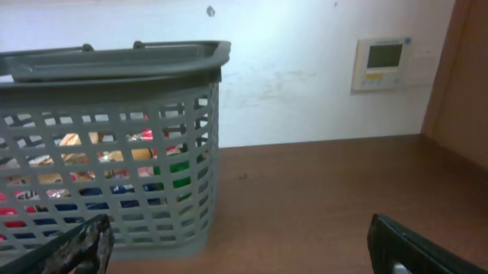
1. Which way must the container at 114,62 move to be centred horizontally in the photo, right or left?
right
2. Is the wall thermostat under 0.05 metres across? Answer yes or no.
No
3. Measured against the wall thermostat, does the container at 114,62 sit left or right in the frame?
left
